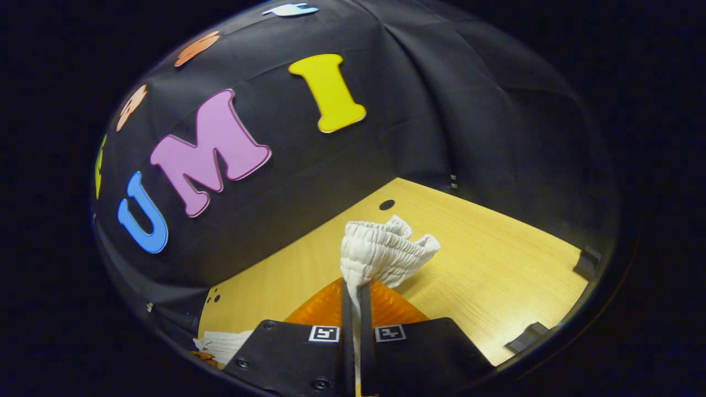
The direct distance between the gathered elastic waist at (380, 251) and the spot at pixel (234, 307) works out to 64.5 centimeters.
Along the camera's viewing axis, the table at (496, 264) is 21.5 centimeters out.
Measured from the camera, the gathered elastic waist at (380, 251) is 13.8 centimeters away.
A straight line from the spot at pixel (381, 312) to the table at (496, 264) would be 27.2 centimeters long.
